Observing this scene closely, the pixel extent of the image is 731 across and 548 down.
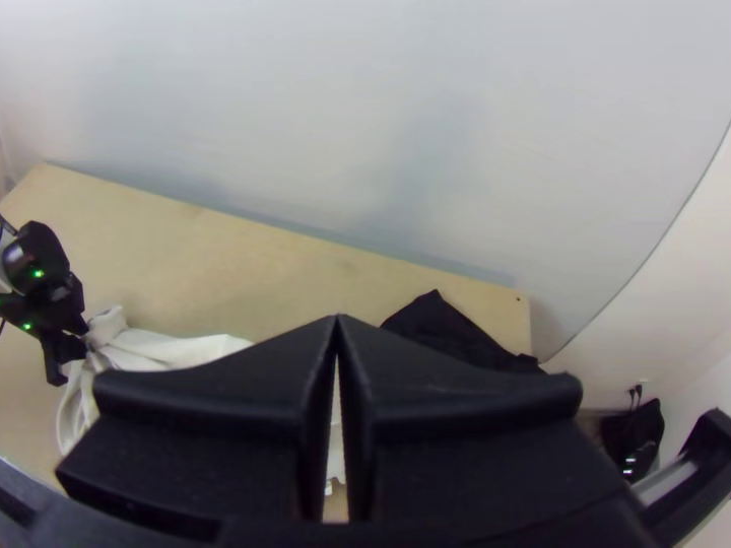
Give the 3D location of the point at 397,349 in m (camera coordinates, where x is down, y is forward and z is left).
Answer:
(0.016, 0.073, -0.007)

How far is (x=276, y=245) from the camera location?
0.558 meters

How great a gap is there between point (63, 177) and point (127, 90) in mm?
342

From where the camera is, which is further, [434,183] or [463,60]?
[434,183]

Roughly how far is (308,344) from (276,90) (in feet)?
1.554

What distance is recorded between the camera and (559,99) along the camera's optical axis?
375 mm

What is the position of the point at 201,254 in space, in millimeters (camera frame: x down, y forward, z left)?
(-28, 522, 265)

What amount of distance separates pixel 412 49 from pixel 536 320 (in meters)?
0.653

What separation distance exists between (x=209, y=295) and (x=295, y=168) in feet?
0.813

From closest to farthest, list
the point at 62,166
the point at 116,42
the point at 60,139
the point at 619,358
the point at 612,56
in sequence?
1. the point at 612,56
2. the point at 116,42
3. the point at 60,139
4. the point at 62,166
5. the point at 619,358

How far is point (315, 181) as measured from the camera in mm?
562

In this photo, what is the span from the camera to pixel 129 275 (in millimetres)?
471

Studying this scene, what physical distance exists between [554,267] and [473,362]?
1.026 feet

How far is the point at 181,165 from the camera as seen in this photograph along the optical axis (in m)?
0.580

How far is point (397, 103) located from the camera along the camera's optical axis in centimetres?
43.1

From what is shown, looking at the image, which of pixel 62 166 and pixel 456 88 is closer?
pixel 456 88

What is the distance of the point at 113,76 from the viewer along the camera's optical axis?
0.435 m

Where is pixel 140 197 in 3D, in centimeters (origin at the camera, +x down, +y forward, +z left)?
(-14.2, 57.8, 44.7)

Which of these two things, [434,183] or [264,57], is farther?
[434,183]

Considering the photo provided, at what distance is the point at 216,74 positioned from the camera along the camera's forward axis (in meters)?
0.427

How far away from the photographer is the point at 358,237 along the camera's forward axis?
645 millimetres

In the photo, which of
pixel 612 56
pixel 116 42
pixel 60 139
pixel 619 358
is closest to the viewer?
pixel 612 56

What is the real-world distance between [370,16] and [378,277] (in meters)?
0.378
